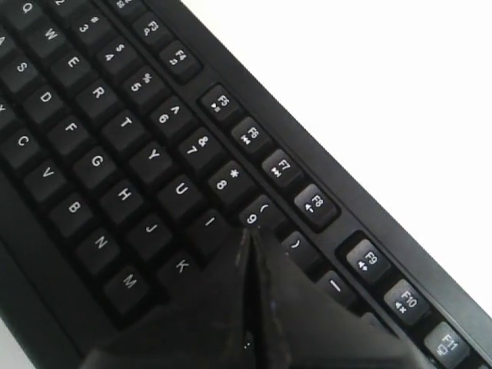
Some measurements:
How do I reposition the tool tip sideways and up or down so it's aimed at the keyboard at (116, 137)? Left by 55mm / up by 30mm.
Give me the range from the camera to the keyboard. 159mm.
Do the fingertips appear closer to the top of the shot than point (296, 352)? Yes.
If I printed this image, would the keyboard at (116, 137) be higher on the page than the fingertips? Yes.
